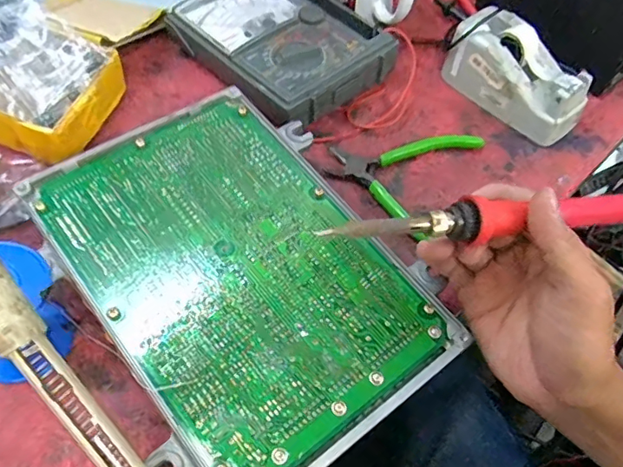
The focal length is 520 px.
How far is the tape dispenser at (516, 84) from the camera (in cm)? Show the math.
Edge pixels: (454, 31), (579, 118)
Real span ≈ 12.6 cm
Apparent span = √((579 - 454)² + (118 - 31)²) = 152 px
Depth = focal length · real span / apparent span = 520 · 12.6 / 152 = 43.1 cm
